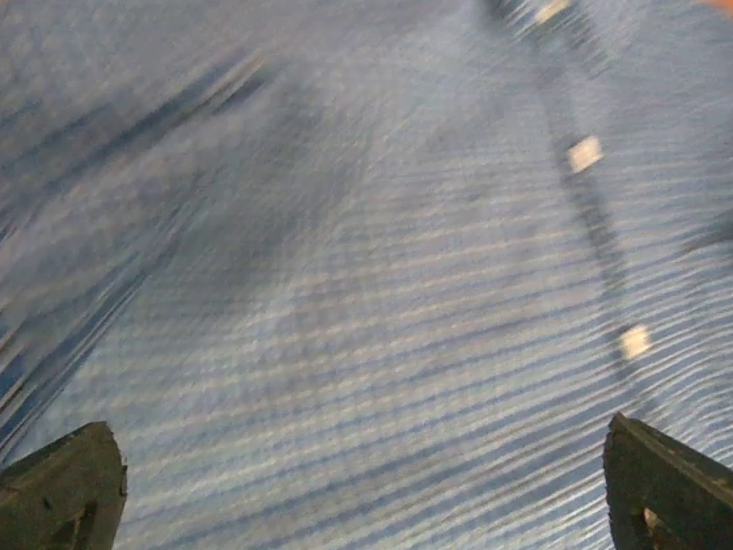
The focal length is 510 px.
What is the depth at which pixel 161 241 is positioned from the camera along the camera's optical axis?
0.481ft

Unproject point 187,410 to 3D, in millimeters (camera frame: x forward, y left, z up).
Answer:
(143, 50, -38)

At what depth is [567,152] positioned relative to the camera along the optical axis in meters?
0.238

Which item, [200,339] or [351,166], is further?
[351,166]

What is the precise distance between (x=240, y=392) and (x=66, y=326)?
50mm

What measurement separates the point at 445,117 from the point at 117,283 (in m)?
0.139

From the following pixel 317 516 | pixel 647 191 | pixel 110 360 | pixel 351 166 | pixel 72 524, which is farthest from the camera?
pixel 647 191

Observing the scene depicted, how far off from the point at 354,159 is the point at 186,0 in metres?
0.075

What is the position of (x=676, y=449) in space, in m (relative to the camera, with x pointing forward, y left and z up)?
(0.079, -0.047, -0.027)

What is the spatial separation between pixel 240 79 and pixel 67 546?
13.8cm

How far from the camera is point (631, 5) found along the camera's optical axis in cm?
27.9

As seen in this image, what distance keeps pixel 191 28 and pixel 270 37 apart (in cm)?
2.7

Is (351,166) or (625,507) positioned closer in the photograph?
(625,507)

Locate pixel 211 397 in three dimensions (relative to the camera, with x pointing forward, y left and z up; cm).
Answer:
(14.7, 4.5, -3.5)

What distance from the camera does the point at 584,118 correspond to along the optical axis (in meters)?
0.247

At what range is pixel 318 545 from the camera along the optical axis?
0.508ft

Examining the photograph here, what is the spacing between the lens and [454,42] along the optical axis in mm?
215

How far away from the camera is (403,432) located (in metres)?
0.175

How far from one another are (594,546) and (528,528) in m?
0.039

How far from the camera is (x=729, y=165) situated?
0.304 metres

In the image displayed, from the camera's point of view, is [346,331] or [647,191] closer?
[346,331]

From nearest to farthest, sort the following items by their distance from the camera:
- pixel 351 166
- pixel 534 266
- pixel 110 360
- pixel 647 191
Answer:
1. pixel 110 360
2. pixel 351 166
3. pixel 534 266
4. pixel 647 191

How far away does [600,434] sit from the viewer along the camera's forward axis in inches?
8.69
